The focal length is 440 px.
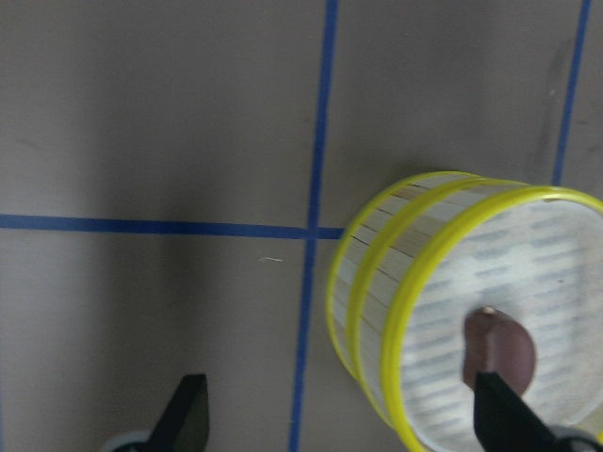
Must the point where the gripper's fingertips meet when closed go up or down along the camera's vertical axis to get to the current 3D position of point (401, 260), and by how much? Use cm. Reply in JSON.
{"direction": "up", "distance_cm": 3.3}

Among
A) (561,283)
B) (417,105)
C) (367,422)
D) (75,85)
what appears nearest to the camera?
(75,85)

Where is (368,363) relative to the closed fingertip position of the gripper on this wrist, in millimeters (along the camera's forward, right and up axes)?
(157, 34, -42)

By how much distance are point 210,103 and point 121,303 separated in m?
0.177

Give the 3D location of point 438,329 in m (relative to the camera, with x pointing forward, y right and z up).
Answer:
(0.327, 0.100, -0.078)

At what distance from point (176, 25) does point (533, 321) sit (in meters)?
0.363

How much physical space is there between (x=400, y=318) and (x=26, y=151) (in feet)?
0.967

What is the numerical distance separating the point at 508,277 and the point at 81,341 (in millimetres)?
342

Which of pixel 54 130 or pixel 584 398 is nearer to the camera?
pixel 54 130

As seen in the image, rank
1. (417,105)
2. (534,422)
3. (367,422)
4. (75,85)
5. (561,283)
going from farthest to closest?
(367,422)
(417,105)
(561,283)
(75,85)
(534,422)

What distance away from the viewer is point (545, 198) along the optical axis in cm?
30.1

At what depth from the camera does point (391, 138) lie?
384 mm

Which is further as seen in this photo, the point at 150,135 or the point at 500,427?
the point at 150,135

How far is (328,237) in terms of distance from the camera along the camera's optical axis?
38.5 cm

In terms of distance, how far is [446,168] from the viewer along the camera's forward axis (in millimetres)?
401

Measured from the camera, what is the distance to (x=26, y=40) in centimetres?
30.7

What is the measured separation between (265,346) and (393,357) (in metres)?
0.133

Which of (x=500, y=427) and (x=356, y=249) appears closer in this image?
(x=500, y=427)

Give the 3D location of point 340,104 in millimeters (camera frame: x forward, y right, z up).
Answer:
(368, 30, 102)

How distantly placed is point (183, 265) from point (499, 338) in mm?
251

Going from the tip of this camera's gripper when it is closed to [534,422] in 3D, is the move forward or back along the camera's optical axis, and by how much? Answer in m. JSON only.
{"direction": "back", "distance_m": 0.048}

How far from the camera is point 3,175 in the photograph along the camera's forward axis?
0.318 m

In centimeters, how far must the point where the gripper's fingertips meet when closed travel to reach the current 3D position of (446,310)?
19.0

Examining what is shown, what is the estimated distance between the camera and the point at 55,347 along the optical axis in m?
0.347

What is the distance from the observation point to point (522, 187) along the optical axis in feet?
1.006

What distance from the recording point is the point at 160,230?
0.350 meters

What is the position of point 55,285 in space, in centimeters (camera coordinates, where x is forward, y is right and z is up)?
(33.9, -19.5, -4.7)
